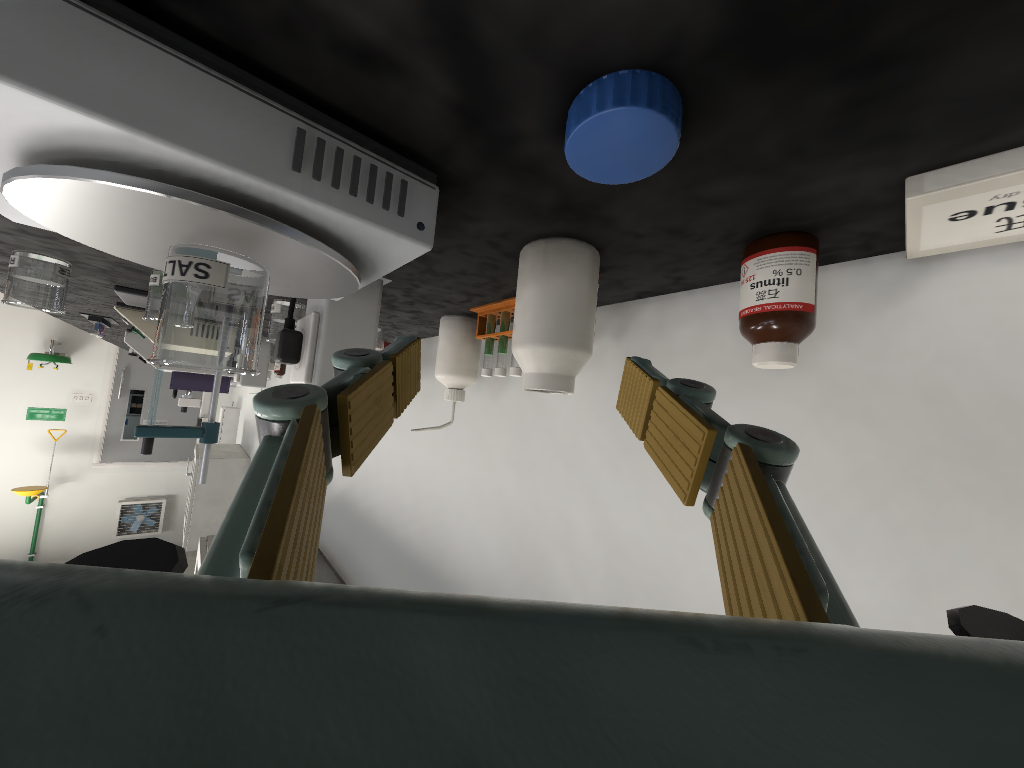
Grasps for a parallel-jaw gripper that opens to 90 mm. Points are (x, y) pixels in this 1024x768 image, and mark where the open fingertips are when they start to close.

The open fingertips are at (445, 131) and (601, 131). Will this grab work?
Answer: No

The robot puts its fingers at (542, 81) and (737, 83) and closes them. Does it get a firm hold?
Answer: No

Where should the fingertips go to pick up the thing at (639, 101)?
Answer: [[546, 131], [704, 117]]

